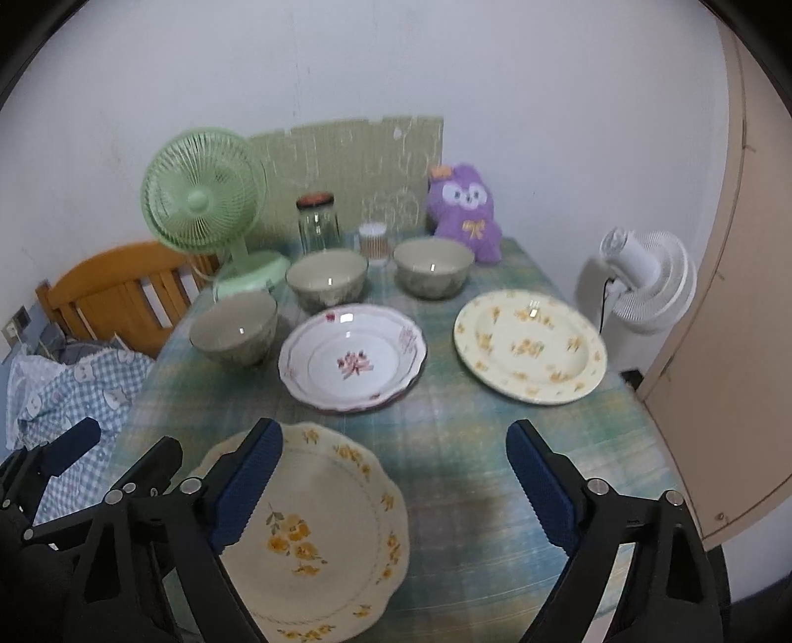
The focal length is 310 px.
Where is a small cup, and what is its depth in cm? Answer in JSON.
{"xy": [372, 243], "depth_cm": 53.7}
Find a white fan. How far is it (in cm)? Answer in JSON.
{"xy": [639, 277], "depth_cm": 53.8}
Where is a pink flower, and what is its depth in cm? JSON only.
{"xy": [353, 357], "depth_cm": 38.0}
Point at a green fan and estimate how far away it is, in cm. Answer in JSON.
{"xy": [203, 198], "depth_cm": 34.6}
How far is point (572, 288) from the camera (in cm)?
78.8
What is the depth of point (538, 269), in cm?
54.4
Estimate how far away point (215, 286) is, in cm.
52.8
